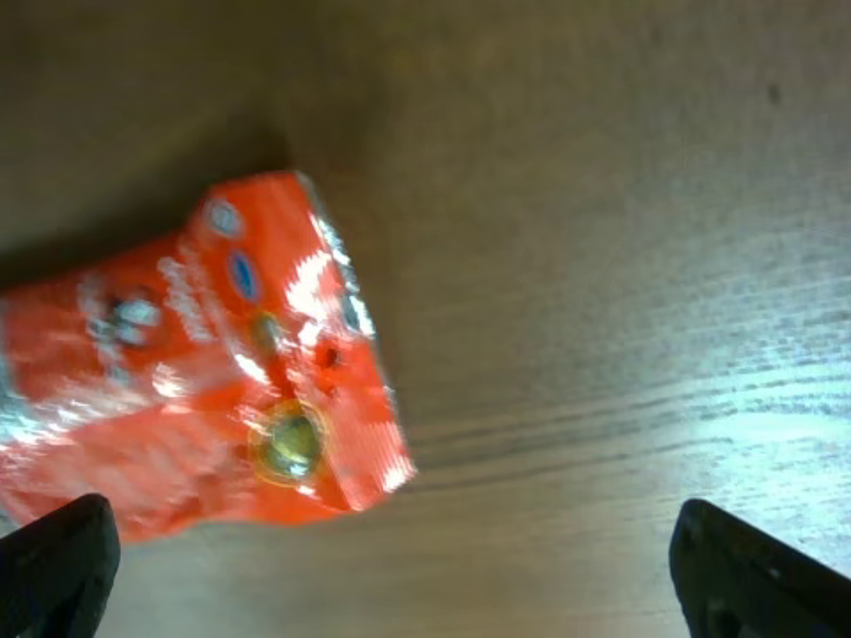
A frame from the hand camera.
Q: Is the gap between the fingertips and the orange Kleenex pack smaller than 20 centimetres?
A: Yes
